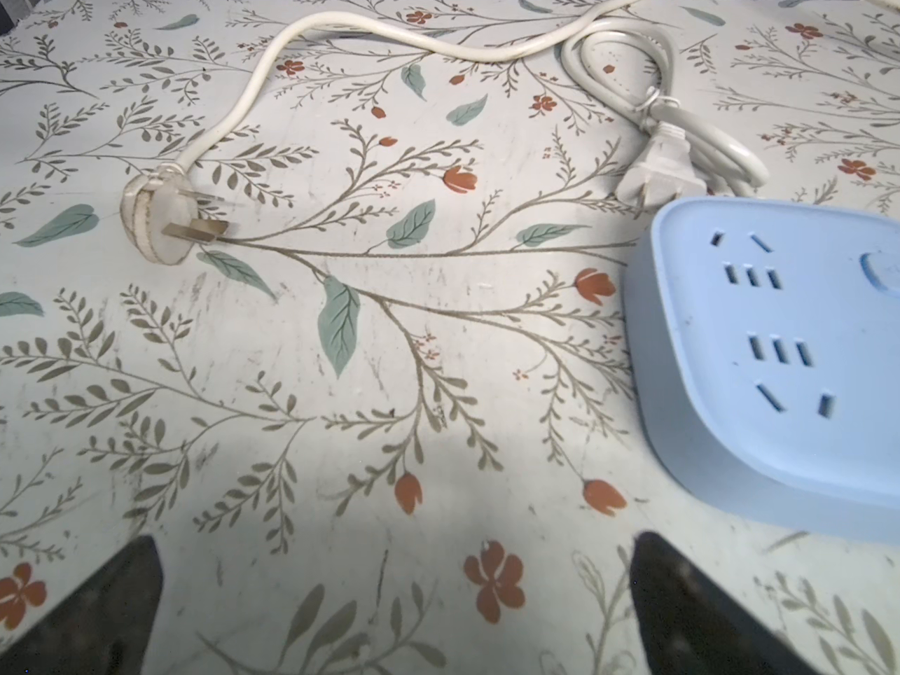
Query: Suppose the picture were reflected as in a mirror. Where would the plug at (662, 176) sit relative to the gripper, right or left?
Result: left
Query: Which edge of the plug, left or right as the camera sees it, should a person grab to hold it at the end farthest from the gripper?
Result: right
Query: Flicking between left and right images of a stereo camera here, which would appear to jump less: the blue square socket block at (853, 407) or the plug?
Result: the plug
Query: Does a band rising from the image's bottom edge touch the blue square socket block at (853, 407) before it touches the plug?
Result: yes
